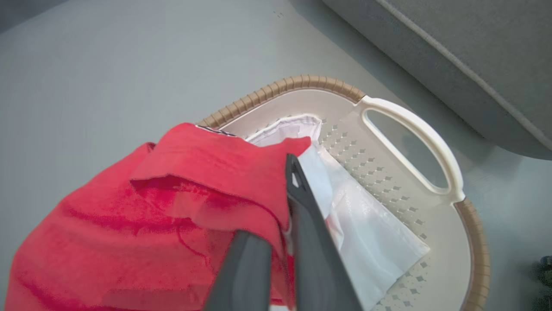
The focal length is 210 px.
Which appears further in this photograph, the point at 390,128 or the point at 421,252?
the point at 390,128

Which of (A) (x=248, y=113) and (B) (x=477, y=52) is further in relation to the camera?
(B) (x=477, y=52)

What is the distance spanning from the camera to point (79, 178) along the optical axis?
0.266 m

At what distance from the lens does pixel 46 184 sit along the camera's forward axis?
257mm

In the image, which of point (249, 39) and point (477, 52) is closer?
point (477, 52)

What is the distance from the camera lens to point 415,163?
0.341 metres

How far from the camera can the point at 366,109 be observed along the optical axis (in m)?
0.183

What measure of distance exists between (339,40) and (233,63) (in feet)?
0.695

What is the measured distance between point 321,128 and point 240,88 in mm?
177

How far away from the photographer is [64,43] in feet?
1.058

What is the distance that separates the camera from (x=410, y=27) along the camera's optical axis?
28.4 centimetres

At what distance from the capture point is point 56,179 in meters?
0.261

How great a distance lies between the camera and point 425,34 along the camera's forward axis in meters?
0.276

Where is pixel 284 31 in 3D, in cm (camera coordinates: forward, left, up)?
(39.3, -1.7, 22.1)

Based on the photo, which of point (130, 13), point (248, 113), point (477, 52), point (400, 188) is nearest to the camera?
point (248, 113)

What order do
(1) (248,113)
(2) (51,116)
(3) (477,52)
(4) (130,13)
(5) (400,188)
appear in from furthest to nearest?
(4) (130,13) > (2) (51,116) > (3) (477,52) > (5) (400,188) > (1) (248,113)

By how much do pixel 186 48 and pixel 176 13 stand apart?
0.275ft

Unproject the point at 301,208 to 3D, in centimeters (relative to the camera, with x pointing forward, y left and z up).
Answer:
(7.3, -0.9, -2.1)

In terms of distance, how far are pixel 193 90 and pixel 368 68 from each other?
31.7 cm

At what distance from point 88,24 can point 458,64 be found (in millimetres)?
580

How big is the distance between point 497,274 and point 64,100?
71.1 centimetres

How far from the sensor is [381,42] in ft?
1.141

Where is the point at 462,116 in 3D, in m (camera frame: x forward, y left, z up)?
(0.337, -0.311, 0.053)
